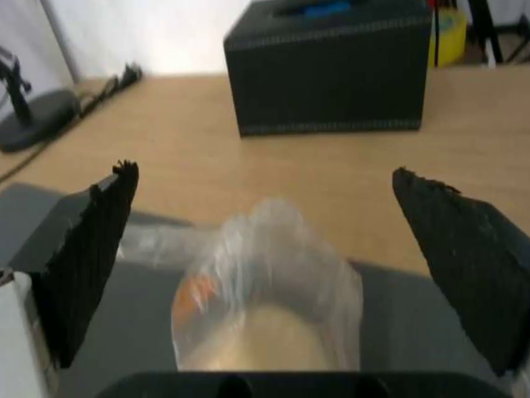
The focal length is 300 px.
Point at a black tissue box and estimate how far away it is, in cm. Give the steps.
Position in the image: (330, 58)
Endpoints: (225, 58), (428, 51)
Size in pixels = sqrt((428 - 225)^2 + (58 - 51)^2) = 203 px
True size ≈ 19.3 cm
Depth = focal length * true size / size in pixels = 300 * 19.3 / 203 = 28.5 cm
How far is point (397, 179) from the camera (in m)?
0.12
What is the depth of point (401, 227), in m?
0.24
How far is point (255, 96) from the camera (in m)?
0.34
